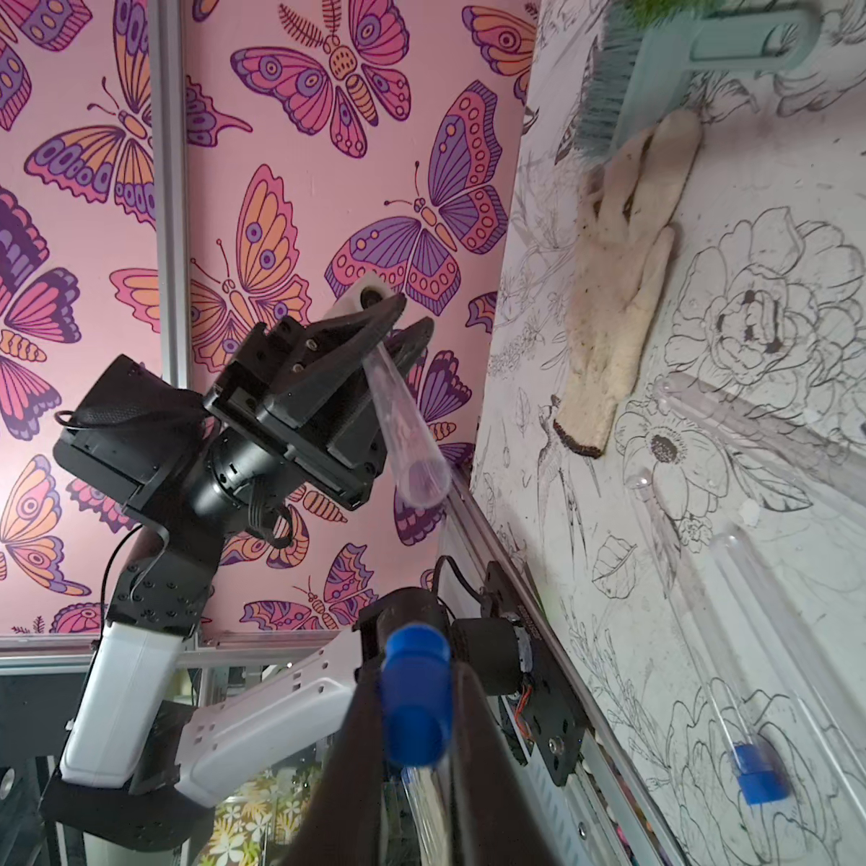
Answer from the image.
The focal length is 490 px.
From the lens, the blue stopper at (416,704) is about 3 in away.
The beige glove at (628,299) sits 12 in from the camera.
